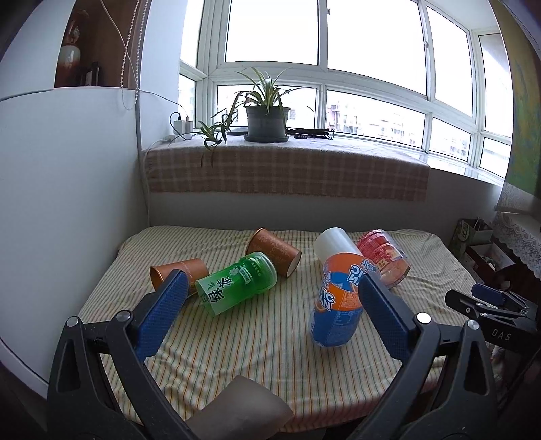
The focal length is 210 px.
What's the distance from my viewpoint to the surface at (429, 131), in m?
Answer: 1.154 metres
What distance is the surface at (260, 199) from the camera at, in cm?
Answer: 58.8 centimetres
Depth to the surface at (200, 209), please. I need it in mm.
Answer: 599 millimetres
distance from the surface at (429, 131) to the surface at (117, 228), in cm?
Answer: 188.4 centimetres
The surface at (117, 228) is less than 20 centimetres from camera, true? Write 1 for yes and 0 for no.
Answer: 0
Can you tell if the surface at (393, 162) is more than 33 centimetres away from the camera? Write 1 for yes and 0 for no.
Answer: 1
